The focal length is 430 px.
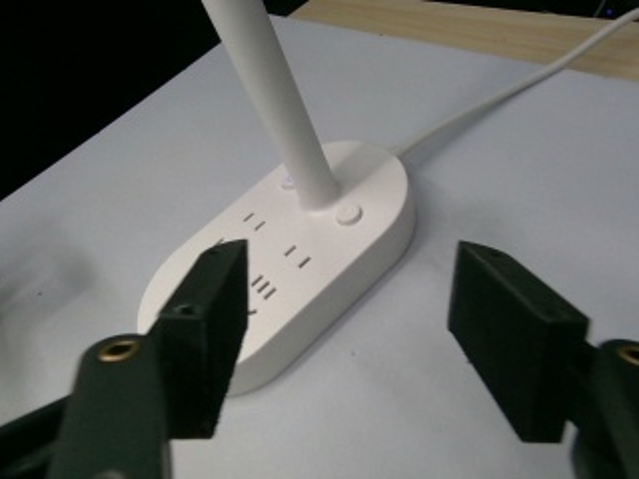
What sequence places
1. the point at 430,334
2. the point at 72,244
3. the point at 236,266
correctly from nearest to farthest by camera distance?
the point at 236,266 → the point at 430,334 → the point at 72,244

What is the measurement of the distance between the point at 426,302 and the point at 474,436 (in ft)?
0.220

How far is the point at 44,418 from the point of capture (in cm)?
6.2

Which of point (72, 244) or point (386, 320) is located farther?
point (72, 244)

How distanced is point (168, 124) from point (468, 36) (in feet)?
0.987

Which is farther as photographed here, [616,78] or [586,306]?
[616,78]

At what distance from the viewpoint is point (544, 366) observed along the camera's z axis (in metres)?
0.072

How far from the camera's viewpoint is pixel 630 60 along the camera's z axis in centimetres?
30.8

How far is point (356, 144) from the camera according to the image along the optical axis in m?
0.275

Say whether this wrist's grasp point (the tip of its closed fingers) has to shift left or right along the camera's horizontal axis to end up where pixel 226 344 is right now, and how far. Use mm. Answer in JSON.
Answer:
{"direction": "left", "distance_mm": 24}

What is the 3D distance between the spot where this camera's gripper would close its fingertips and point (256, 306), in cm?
11.7

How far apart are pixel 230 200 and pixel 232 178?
24mm

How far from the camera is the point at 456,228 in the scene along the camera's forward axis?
0.819 ft

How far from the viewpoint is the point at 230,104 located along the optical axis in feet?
1.374

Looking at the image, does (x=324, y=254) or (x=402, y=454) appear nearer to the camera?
(x=402, y=454)

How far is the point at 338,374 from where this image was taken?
217 millimetres

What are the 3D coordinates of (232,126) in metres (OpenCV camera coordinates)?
(-0.080, -0.103, 0.394)

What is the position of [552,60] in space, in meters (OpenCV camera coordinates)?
(0.181, -0.139, 0.341)

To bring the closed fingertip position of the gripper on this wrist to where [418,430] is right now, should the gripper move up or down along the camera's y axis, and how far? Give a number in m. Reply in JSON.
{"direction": "down", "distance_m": 0.075}

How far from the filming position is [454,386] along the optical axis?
7.75 inches

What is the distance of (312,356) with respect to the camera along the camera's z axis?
0.228 m

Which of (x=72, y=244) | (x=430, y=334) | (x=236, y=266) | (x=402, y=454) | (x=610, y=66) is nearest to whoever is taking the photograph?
(x=236, y=266)

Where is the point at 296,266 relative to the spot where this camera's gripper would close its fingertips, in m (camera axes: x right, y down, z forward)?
(-0.018, 0.006, 0.116)

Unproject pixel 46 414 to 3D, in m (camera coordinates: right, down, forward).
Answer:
(-0.041, 0.026, 0.063)

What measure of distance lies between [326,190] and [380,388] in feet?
0.351

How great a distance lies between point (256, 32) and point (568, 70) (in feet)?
0.774

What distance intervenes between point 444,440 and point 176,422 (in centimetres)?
14.5
